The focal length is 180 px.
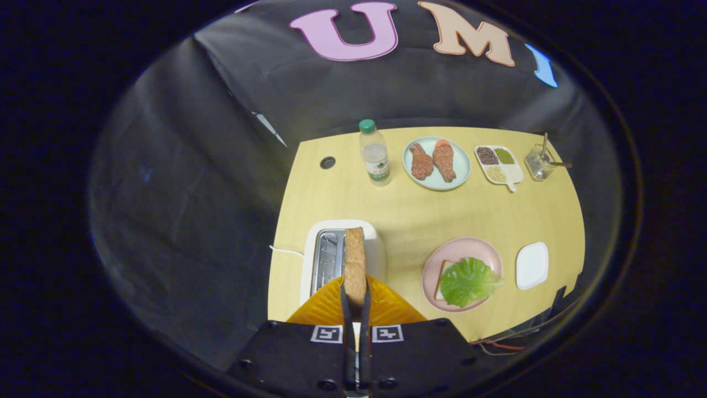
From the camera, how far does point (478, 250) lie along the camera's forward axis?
36.3cm

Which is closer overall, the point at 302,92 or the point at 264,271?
the point at 302,92

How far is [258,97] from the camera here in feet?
1.684

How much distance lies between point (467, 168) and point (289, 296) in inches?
26.39

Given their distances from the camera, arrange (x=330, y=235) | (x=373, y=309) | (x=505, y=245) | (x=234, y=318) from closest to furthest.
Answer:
(x=373, y=309)
(x=330, y=235)
(x=505, y=245)
(x=234, y=318)

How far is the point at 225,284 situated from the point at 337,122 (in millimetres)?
882

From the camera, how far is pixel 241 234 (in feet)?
1.958

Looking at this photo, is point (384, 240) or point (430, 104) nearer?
point (384, 240)

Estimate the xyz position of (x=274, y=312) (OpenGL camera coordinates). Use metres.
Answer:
(-0.252, -0.370, -0.415)

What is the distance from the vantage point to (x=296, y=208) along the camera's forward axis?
1.838 feet

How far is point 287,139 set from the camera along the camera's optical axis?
2.560ft

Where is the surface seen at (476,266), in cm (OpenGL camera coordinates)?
(27.6, -16.1, -33.2)

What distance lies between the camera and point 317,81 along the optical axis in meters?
0.492

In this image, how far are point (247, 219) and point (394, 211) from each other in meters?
0.564

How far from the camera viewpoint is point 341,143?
661 mm

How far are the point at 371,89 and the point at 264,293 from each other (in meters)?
1.073

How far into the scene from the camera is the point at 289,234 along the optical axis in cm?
52.1
